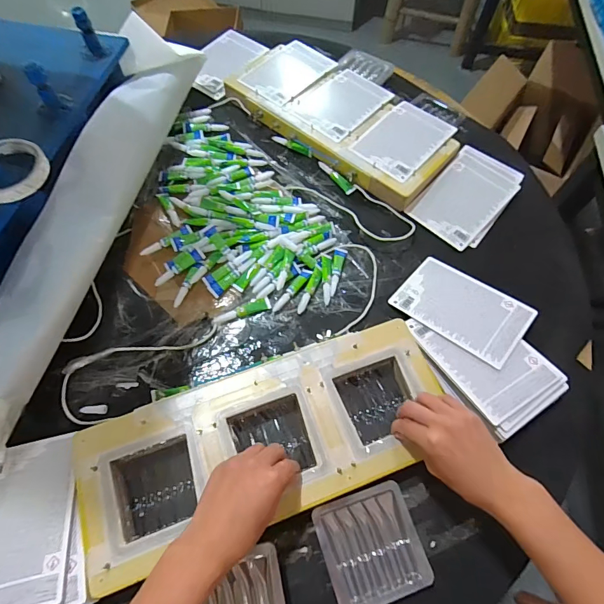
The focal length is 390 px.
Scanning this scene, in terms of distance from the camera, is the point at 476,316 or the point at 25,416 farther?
the point at 476,316

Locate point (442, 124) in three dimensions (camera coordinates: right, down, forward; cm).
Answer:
(24.8, -31.2, 68.2)

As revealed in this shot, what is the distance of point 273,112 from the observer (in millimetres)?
696

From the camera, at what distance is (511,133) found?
135.2 cm

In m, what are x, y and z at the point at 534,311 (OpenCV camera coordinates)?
(0.318, 0.013, 0.529)

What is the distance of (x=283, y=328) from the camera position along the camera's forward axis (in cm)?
55.0

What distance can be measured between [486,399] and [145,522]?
41.5cm

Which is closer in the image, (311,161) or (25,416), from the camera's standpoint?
(25,416)

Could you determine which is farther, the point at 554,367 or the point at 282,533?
the point at 554,367

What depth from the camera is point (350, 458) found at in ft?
1.45

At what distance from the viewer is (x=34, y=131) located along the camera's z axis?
1.660ft

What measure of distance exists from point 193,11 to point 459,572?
2472mm

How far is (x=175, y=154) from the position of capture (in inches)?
27.22

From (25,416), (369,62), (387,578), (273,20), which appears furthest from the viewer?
(273,20)

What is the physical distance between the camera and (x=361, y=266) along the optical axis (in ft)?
1.95

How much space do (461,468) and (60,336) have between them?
19.36 inches

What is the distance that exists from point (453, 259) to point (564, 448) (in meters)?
0.29

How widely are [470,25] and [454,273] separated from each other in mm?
2018

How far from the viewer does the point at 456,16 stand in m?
2.08

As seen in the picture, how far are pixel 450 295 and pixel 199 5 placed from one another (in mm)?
2062

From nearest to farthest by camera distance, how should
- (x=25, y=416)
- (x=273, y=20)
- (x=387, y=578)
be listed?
(x=387, y=578), (x=25, y=416), (x=273, y=20)

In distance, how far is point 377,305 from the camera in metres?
0.56

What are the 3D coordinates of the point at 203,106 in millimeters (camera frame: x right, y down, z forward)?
(-188, -375, 741)
